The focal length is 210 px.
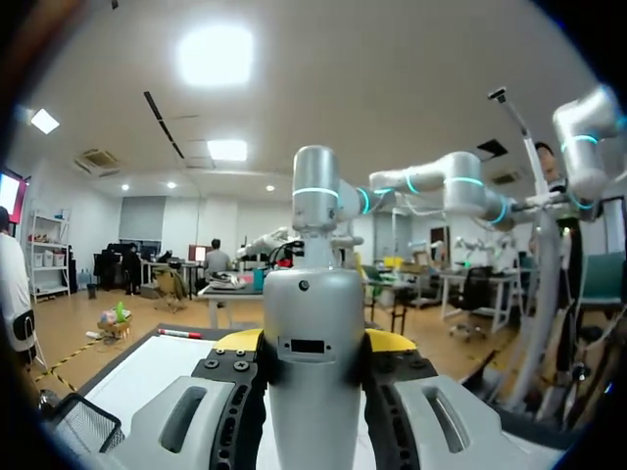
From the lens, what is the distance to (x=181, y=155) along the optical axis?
2.698 meters

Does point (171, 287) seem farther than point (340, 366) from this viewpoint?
Yes

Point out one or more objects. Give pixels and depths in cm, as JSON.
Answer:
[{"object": "probe", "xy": [313, 324], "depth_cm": 7.7}]

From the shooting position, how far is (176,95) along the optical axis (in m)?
1.386

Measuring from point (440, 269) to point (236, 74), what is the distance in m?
4.821

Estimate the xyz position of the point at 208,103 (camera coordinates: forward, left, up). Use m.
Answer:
(1.674, 1.224, 1.544)

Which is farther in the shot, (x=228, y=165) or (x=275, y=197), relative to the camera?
(x=275, y=197)

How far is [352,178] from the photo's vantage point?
13.177ft

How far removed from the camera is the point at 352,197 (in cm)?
52.3

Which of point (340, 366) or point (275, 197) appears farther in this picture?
point (275, 197)

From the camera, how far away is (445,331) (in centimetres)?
221.5

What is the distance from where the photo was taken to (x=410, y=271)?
391.0 centimetres

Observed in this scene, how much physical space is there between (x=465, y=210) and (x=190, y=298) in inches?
185.97

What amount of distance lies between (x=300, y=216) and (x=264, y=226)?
4623 millimetres

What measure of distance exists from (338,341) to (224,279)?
1616 mm

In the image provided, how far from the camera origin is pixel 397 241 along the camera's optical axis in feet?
15.826

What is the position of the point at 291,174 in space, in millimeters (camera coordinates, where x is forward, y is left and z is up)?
(3862, 529, 1315)

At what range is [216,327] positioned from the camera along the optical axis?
1.264m
